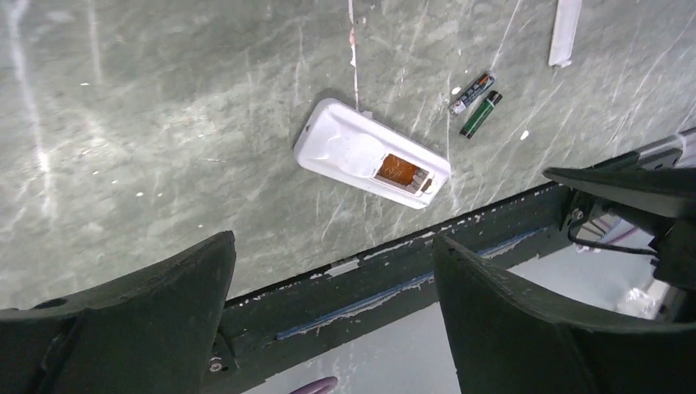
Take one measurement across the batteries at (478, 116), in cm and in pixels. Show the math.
Actual size ≈ 4.2 cm
Opposite edges: (464, 135), (497, 93)
Apparent size = sqrt((497 - 464)^2 + (135 - 93)^2) = 53 px
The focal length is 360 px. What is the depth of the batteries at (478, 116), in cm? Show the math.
Depth = focal length * actual size / apparent size = 360 * 4.2 / 53 = 28.5 cm
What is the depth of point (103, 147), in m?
0.195
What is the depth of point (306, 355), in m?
0.372
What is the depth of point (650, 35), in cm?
33.2
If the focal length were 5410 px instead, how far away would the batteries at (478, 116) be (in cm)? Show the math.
Depth = focal length * actual size / apparent size = 5410 * 4.2 / 53 = 428.7 cm
